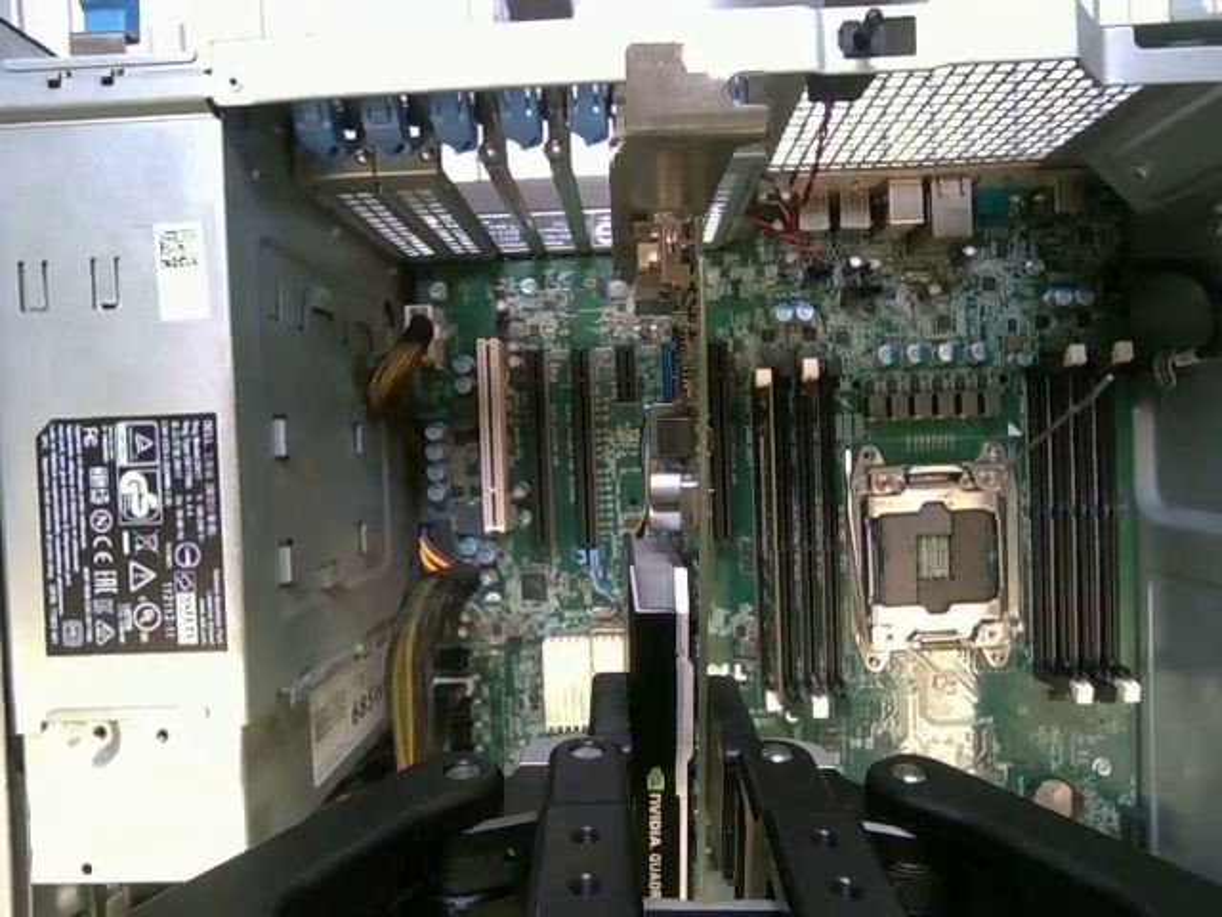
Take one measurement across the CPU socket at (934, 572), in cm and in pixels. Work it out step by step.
Actual size ≈ 8.2 cm
Opposite edges: (932, 465), (937, 646)
Apparent size = √((937 - 932)² + (646 - 465)²) = 181 px
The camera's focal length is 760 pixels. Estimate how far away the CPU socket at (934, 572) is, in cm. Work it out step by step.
Depth = focal length × actual size / apparent size = 760 × 8.2 / 181 = 34.4 cm
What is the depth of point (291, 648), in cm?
23.1
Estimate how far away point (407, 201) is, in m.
0.26
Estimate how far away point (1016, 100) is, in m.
0.24
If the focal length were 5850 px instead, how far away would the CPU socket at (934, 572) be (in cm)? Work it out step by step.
Depth = focal length × actual size / apparent size = 5850 × 8.2 / 181 = 265.0 cm
